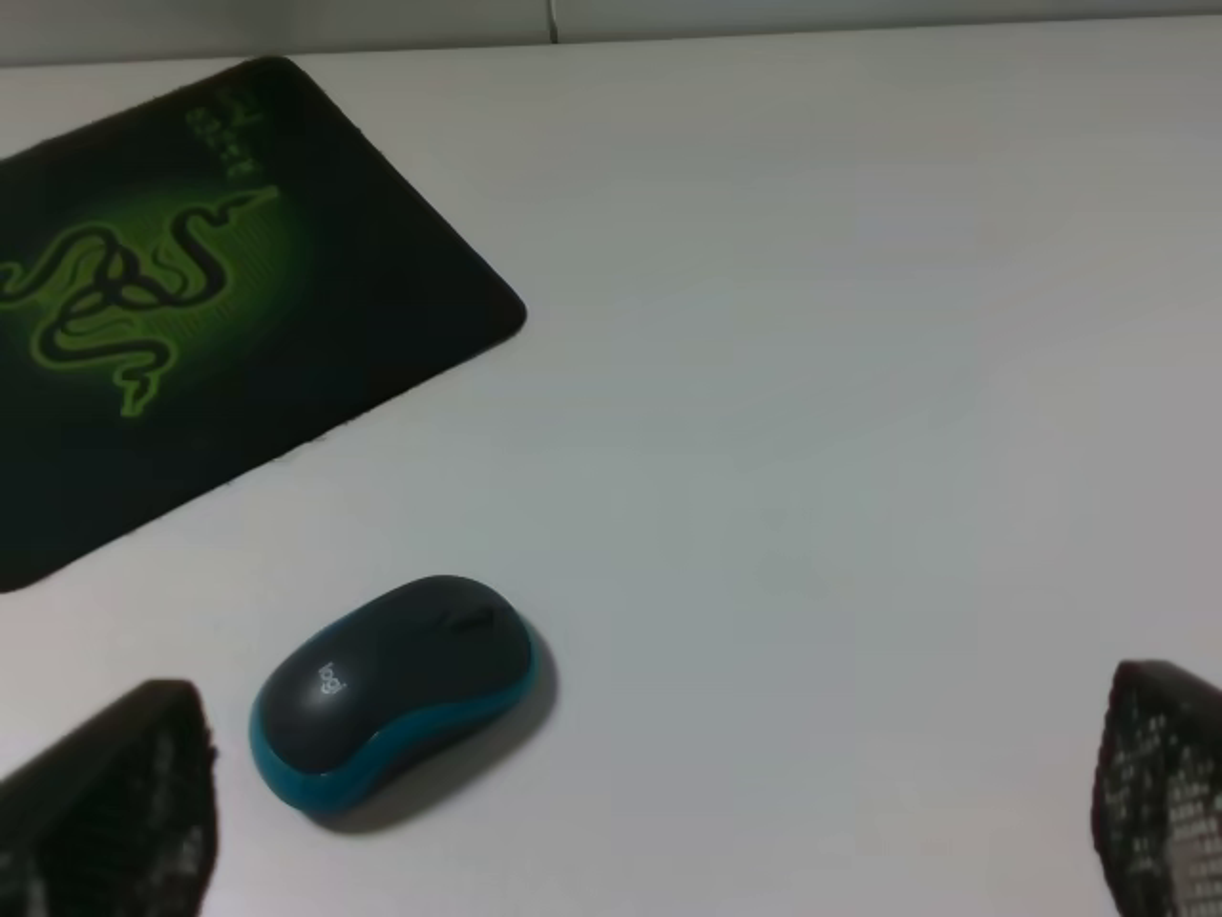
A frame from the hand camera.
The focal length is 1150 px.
The mouse: how wide?
(1) 11 millimeters (2) 25 millimeters (3) 54 millimeters
3
distance from camera to the mouse?
(1) 682 millimeters (2) 371 millimeters
2
How long is the mouse from one end to the other?
(1) 194 millimeters (2) 98 millimeters (3) 50 millimeters (4) 383 millimeters
2
Looking at this photo, what's the depth of the table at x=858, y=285?
(1) 851 millimeters (2) 518 millimeters (3) 1400 millimeters (4) 2301 millimeters
2
